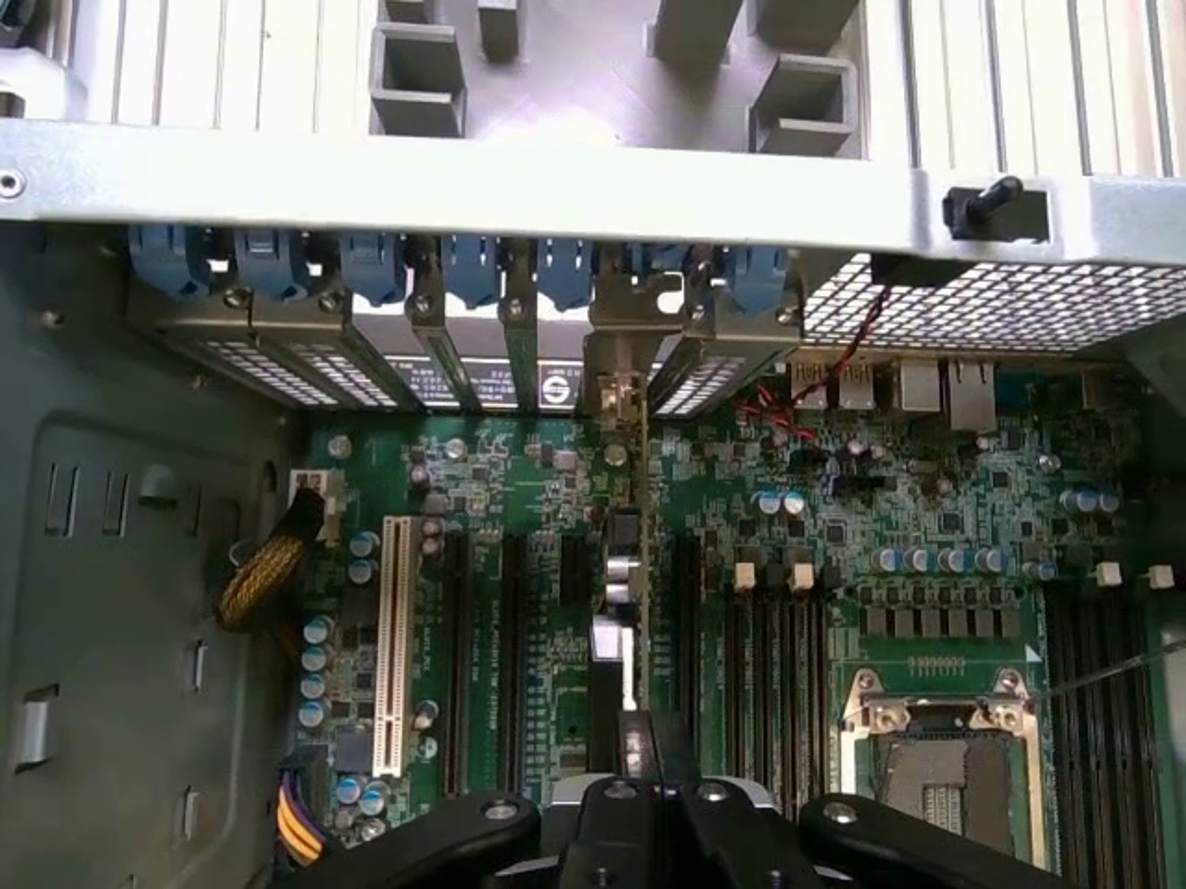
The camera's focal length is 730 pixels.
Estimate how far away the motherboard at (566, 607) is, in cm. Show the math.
Physical span ≈ 27.6 cm
Edges: (301, 599), (1045, 623)
Span in pixels = sqrt((1045 - 301)^2 + (623 - 599)^2) = 744 px
Distance from the camera = focal length * physical span / span in pixels = 730 * 27.6 / 744 = 27.1 cm
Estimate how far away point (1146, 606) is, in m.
0.27
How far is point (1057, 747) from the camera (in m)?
0.27
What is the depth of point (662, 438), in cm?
27.4
